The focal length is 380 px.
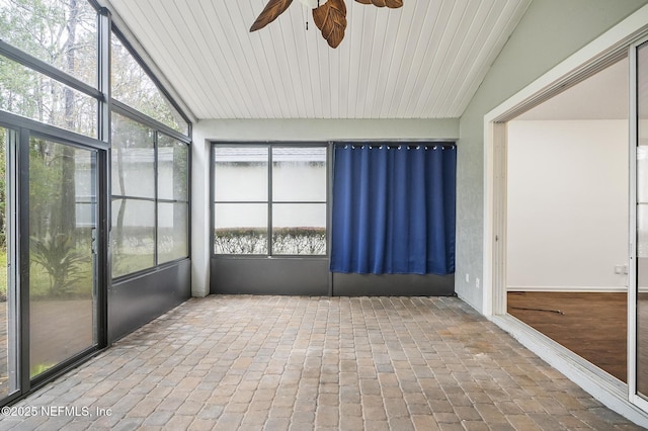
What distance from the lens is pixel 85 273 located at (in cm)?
317

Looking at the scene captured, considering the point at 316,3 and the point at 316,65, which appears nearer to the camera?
the point at 316,3

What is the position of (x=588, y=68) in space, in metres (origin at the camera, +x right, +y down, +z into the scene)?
(1.88, -1.04, 2.66)

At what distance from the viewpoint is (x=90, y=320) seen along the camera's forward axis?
3234 mm

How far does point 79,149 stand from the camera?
3.09m

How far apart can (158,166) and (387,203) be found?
307cm

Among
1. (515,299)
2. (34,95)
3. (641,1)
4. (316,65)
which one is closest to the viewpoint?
(641,1)

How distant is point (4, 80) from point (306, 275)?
3.99m

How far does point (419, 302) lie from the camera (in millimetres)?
5098

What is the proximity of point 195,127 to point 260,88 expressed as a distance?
135cm

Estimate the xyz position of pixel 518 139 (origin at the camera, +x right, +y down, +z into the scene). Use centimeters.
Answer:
(295, -116, 569)

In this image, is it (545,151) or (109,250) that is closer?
(109,250)

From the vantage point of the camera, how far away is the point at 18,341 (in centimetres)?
244

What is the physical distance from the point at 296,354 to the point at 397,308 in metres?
1.96

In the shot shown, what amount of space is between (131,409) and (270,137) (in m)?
3.84

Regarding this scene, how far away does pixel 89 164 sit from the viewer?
3.22m

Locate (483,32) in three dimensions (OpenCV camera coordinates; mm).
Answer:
(1543, -1769, 3631)

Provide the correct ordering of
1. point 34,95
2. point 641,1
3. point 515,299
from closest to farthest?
point 641,1
point 34,95
point 515,299

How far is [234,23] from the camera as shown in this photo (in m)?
3.55

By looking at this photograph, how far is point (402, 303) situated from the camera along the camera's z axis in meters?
5.05

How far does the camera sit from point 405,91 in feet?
15.1

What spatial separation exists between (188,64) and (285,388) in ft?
11.3

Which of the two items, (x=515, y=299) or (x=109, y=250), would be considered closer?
(x=109, y=250)
